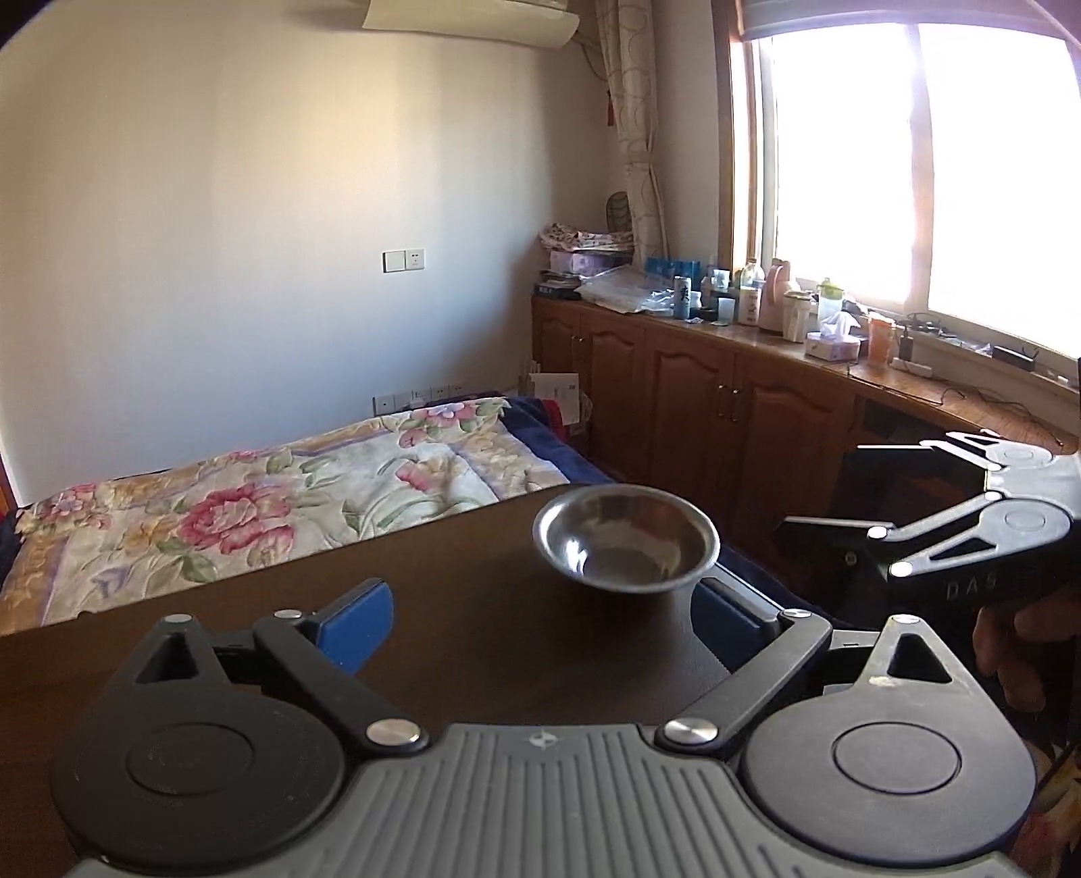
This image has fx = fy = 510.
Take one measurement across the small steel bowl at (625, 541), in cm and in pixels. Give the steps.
True size ~ 13.4 cm
Edges: (532, 529), (719, 548)
Size in the image = sqrt((719 - 532)**2 + (548 - 529)**2) = 188 px
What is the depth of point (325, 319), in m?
1.790
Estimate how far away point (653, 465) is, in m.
1.753
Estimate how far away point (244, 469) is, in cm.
110.5
